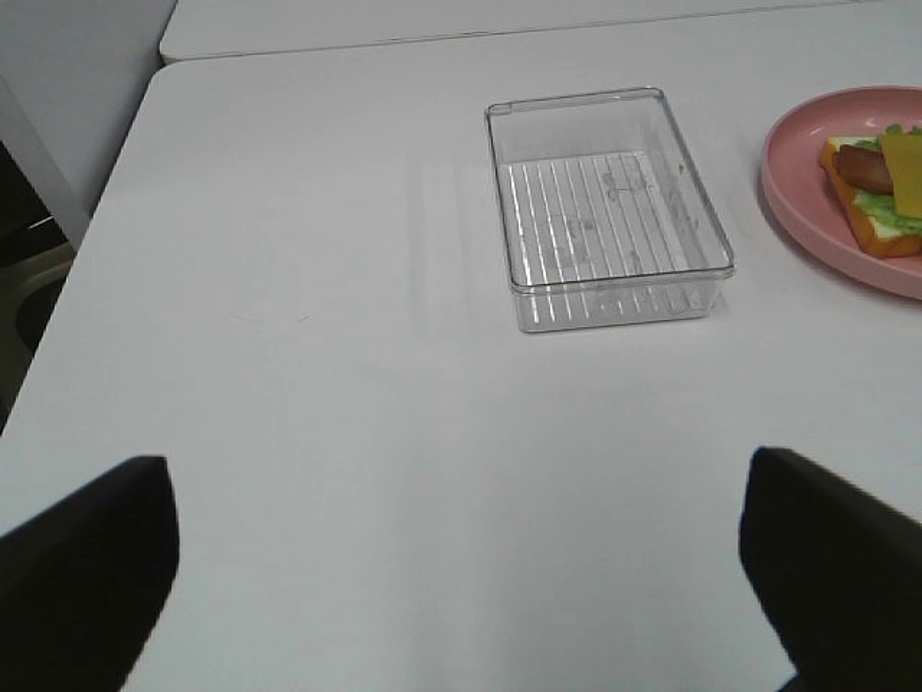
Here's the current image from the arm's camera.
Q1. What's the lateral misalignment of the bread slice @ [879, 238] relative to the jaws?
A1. Right 0.270 metres

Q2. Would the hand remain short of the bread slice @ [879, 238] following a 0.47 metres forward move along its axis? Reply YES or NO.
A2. NO

